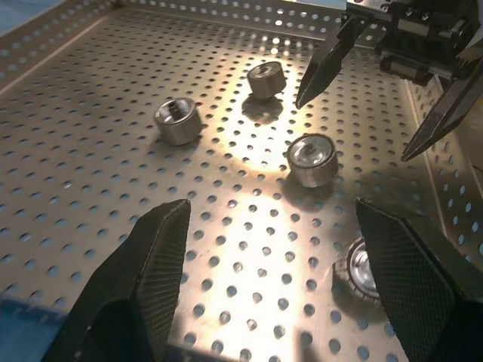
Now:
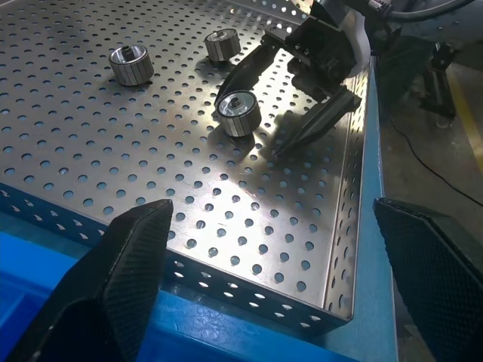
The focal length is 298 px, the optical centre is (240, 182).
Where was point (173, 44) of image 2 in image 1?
[210, 87]
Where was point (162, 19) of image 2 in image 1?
[190, 61]
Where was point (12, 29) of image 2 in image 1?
[42, 100]
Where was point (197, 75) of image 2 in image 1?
[246, 119]
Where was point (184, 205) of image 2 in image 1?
[284, 288]
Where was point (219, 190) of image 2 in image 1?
[316, 260]
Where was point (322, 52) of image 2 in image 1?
moved
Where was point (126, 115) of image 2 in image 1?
[185, 181]
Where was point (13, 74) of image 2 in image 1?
[54, 152]
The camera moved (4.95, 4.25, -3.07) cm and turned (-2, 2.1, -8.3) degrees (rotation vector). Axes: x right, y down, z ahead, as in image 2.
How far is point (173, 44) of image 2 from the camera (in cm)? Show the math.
Match in image 1: (210, 87)
Lens distortion: small
Corrected for the turn = (210, 87) rotated by (2, -2.1, 8.3) degrees = (214, 71)
Parallax in x = 214 - 173 = 41 px
Pixels from centre = 214 - 240 = -26 px
Depth = (focal length × move right - pixels from centre × move ahead) / parallax = (298 × 4.95 - (-26) × (-3.07)) / 41 = (1475.1 - 79.82) / 41 = 1395.28 / 41 = 34.0 cm
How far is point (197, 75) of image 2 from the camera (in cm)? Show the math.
Match in image 1: (246, 119)
Lens distortion: small
Corrected for the turn = (246, 119) rotated by (2, -2.1, 8.3) degrees = (245, 109)
Parallax in x = 245 - 197 = 48 px
Pixels from centre = 245 - 240 = 5 px
Depth = (focal length × move right - pixels from centre × move ahead) / parallax = (298 × 4.95 - 5 × (-3.07)) / 48 = (1475.1 - (-15.35)) / 48 = 1490.45 / 48 = 31.1 cm
